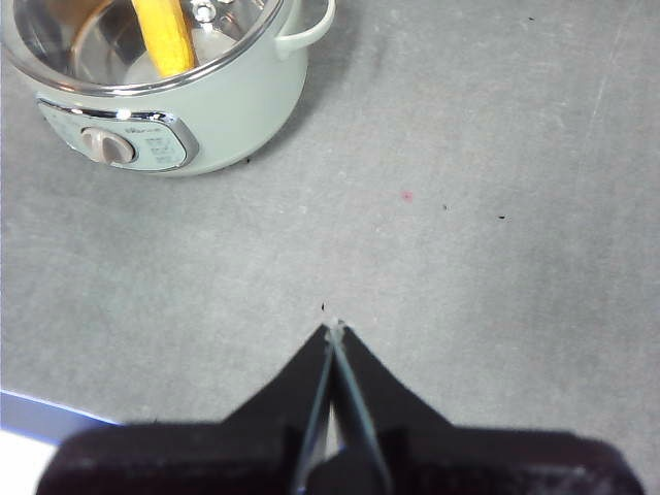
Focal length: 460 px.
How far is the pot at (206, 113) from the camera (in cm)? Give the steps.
True size ≈ 21.4 cm
Opposite edges: (31, 88), (302, 88)
Apparent size = 302 − 31 = 271 px
Depth = focal length × true size / apparent size = 460 × 21.4 / 271 = 36.3 cm
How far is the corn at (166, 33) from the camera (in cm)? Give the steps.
True size ≈ 4.1 cm
Opposite edges: (143, 41), (188, 27)
Apparent size = √((188 − 143)² + (41 − 27)²) = 47 px
Depth = focal length × true size / apparent size = 460 × 4.1 / 47 = 40.1 cm
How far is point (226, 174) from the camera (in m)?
0.45
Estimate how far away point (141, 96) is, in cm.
32.1
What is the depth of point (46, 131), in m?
0.46
